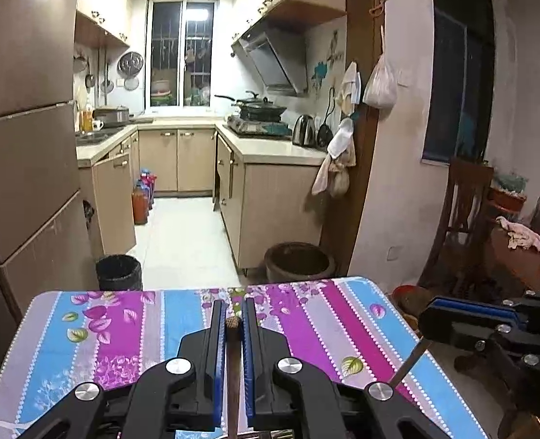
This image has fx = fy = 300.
Looking at point (214, 228) and point (366, 177), what sits nearer the lens is point (366, 177).
The segment joining point (214, 49) and point (478, 167) has a length of 289 centimeters.
Weighing point (478, 167) against point (183, 129) for camera distance, the nearer is point (478, 167).
Measured in 3D, the distance from point (242, 56) to point (366, 177) is 217 centimeters.
Along the optical axis, point (242, 56) lies beyond point (280, 257) by 113 centimeters.
